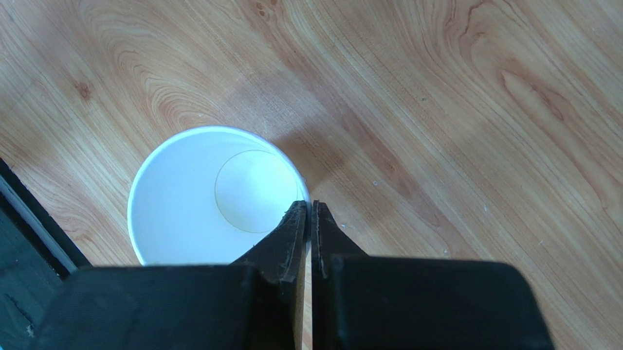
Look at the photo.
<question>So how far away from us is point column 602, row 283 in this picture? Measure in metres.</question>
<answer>about 0.204 m</answer>
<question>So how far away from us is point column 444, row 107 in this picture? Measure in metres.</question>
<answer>about 0.206 m</answer>
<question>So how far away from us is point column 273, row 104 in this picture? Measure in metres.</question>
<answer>about 0.230 m</answer>
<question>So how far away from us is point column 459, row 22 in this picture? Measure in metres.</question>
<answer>about 0.196 m</answer>
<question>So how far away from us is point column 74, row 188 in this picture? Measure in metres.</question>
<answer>about 0.282 m</answer>
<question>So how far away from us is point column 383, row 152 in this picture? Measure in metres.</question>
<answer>about 0.219 m</answer>
